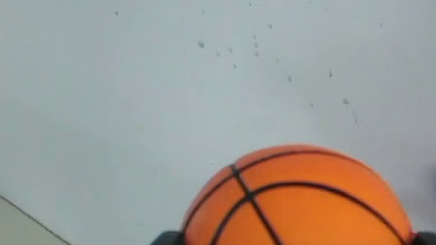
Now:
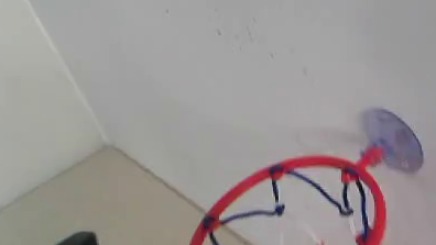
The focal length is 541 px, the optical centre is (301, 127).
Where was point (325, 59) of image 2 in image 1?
[394, 90]
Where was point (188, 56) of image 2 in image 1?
[144, 80]
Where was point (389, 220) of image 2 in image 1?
out of view
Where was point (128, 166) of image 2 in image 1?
[11, 216]
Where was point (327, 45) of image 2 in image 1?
[405, 70]
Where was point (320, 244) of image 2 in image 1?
out of view
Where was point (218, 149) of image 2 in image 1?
[163, 203]
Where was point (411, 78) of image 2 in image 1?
out of view
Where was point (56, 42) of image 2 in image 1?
out of view
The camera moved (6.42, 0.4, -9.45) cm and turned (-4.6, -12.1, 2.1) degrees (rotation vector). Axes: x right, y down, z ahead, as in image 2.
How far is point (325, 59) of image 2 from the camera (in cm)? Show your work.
Same point in image 1: (394, 90)
Lens distortion: small
Without the rotation = (394, 90) rotated by (4.6, 12.1, -2.1) degrees = (517, 36)
Shift in x = 517 - 325 = 192 px
Pixels from centre = 517 - 301 = 216 px
Depth = (focal length * move right - pixels from centre * move ahead) / shift = (541 * 6.42 - 216 * (-9.45)) / 192 = (3473.22 - (-2041.2)) / 192 = 5514.42 / 192 = 28.7 cm
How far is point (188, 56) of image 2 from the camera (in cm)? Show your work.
Same point in image 1: (144, 80)
Lens distortion: small
Without the rotation = (144, 80) rotated by (4.6, 12.1, -2.1) degrees = (259, 42)
Shift in x = 259 - 188 = 71 px
Pixels from centre = 259 - 301 = -42 px
Depth = (focal length * move right - pixels from centre * move ahead) / shift = (541 * 6.42 - (-42) * (-9.45)) / 71 = (3473.22 - 396.9) / 71 = 3076.32 / 71 = 43.3 cm
